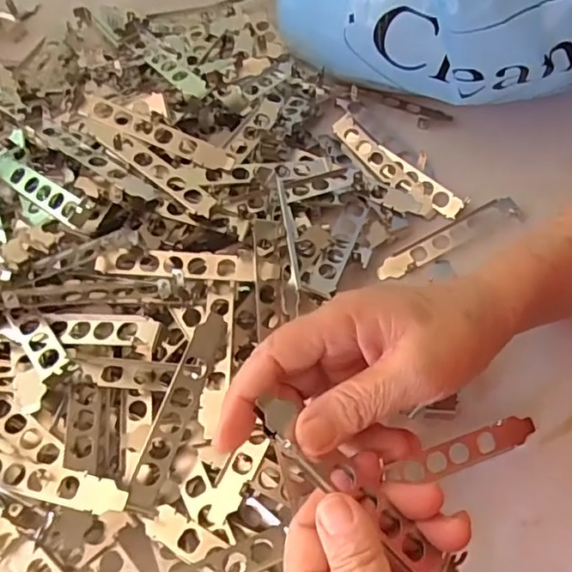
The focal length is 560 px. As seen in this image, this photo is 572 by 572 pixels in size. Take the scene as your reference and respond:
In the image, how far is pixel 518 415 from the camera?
1.129 feet

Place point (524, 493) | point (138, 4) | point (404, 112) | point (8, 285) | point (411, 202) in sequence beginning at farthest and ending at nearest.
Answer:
point (138, 4) > point (404, 112) > point (411, 202) > point (8, 285) > point (524, 493)

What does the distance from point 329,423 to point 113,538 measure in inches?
6.35

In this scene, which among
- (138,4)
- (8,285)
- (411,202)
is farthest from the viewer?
(138,4)

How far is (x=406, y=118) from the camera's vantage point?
477 millimetres

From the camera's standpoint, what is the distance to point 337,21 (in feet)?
1.343

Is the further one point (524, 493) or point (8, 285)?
point (8, 285)

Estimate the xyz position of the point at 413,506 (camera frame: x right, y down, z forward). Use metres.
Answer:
(0.061, 0.105, 0.256)

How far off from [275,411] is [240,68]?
12.54 inches

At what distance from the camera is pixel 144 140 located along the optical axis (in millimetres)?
423

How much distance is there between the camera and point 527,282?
0.292 metres

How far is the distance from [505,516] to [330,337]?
0.166 m

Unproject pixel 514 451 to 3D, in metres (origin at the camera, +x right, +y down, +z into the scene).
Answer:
(0.145, 0.105, 0.337)

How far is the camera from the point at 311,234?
397 millimetres

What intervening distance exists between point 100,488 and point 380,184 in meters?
0.284

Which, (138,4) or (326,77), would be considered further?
(138,4)

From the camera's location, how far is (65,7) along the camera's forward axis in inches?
23.63

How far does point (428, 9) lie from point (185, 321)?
0.260 meters

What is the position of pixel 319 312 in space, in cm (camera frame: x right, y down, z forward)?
(1.7, 1.3, 27.5)

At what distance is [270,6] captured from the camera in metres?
0.560

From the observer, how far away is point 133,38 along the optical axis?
495mm

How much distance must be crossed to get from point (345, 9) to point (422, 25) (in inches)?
2.25

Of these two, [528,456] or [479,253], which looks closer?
[528,456]
